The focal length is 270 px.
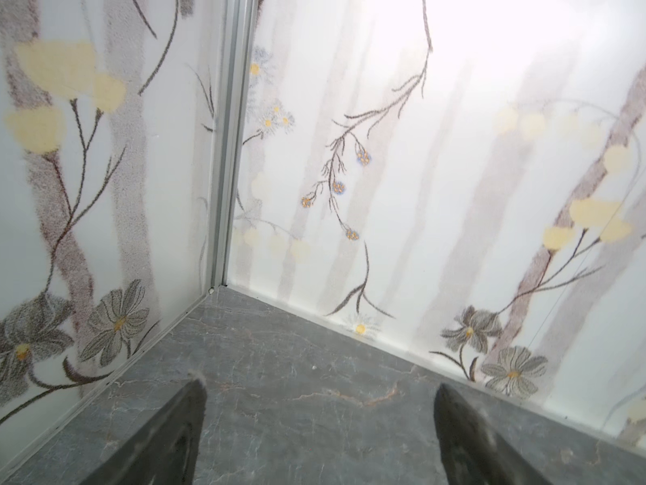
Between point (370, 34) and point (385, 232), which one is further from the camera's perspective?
point (385, 232)

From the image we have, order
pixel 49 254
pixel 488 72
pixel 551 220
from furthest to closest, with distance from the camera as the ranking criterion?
pixel 551 220 > pixel 488 72 > pixel 49 254

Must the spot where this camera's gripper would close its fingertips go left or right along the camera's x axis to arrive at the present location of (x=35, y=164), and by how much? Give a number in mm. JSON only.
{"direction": "left", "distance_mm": 248}

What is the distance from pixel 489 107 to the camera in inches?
15.26

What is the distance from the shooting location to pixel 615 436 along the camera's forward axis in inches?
19.54

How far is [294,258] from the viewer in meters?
0.534

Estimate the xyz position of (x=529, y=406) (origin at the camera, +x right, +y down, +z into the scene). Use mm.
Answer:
(373, 277, 496)

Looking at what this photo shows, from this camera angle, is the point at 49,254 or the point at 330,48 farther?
the point at 330,48

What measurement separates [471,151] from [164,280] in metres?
0.518

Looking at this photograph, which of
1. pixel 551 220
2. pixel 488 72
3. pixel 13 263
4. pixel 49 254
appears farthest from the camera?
pixel 551 220

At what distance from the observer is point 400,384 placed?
0.448m

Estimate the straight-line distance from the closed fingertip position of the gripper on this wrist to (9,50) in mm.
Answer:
309

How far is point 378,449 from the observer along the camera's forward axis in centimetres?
35.0

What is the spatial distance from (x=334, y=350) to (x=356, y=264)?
14.9cm

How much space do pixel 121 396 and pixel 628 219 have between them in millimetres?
721

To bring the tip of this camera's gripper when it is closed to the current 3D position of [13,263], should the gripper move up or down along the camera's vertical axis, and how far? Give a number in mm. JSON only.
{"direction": "up", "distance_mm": 33}

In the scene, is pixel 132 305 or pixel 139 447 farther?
pixel 132 305

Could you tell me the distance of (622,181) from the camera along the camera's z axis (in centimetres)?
38.5

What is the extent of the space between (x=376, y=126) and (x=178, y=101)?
285mm

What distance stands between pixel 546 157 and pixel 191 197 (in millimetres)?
543

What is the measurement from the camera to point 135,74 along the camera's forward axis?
28.9 centimetres

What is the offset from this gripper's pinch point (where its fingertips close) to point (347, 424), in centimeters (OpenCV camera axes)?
(3.6, 17.9, 27.4)

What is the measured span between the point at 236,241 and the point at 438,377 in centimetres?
44.5

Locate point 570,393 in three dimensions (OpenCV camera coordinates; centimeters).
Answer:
(44.5, 25.3, 49.5)

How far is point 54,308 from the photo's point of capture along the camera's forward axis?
28.4 cm

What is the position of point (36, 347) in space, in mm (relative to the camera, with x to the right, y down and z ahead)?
(-298, 102, 278)

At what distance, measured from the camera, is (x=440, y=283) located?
0.488m
